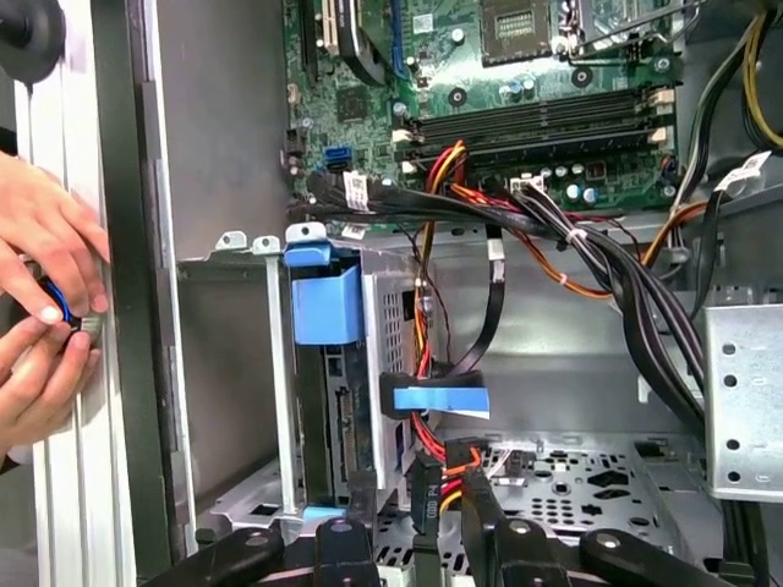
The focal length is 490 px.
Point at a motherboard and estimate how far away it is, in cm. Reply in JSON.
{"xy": [395, 80], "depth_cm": 31.6}
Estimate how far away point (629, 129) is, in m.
0.276
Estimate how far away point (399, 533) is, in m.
0.205
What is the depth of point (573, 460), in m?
0.293
